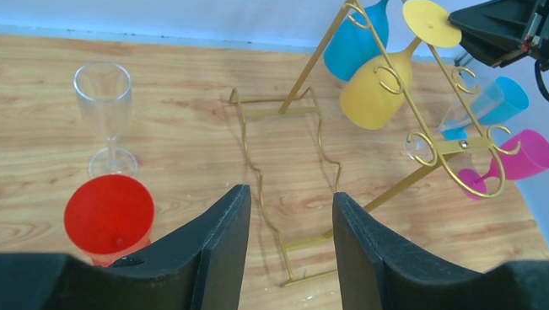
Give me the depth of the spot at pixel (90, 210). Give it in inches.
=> About 16 in.
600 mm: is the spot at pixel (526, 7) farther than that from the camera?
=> No
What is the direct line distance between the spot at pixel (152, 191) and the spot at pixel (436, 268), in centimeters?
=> About 53 cm.
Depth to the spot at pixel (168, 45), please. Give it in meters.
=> Somewhere near 0.69 m.
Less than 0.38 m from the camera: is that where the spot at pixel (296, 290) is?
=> No
